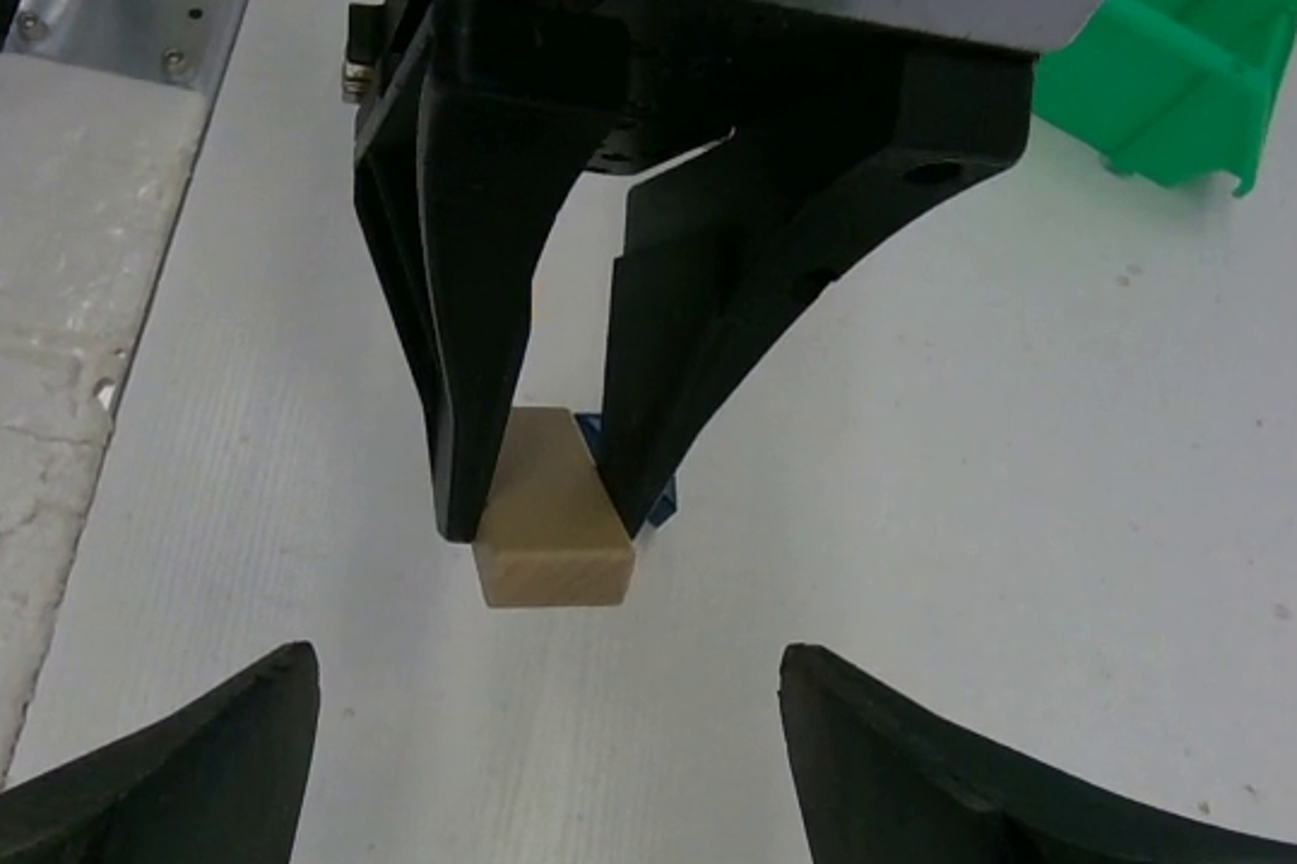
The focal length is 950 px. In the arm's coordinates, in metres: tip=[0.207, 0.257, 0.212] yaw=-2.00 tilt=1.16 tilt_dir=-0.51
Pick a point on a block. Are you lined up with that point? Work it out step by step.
Block: pixel (554, 545)
Going straight down, the gripper lands at: (451, 734)
Error right in the image ~ 0.005 m
Error up in the image ~ 0.027 m
Image right, in the arm's axes = (cos(yaw), sin(yaw)) = (cos(-2.00), sin(-2.00)) = (-0.416, -0.909)
Image up, in the arm's axes = (-sin(yaw), cos(yaw)) = (0.909, -0.416)
Move = error right * image right + error up * image up = 0.005 * (-0.416, -0.909) + 0.027 * (0.909, -0.416) = (0.022, -0.016) m
Goal = tip + move = (0.207, 0.257) + (0.022, -0.016) = (0.229, 0.241) m
Distance to move = sqrt(0.022**2 + (-0.016)**2) = 0.027 m
Lined up (within 0.02 m)? 0.027 >= 0.02, so no
